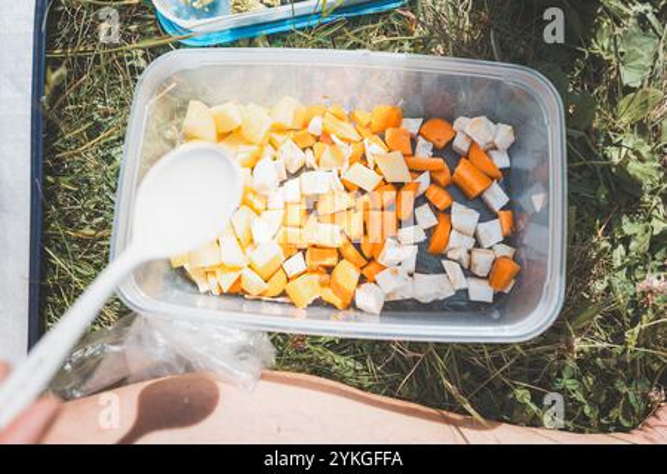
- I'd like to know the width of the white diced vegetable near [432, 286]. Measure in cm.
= 1.3
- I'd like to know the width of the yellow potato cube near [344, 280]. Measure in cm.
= 1.3
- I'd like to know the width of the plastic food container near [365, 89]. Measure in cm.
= 14.2
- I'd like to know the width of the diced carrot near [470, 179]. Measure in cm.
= 1.3
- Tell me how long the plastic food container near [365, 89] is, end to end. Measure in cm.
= 22.3
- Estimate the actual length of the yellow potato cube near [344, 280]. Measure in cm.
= 2.1
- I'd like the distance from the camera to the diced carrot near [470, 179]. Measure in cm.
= 49.3
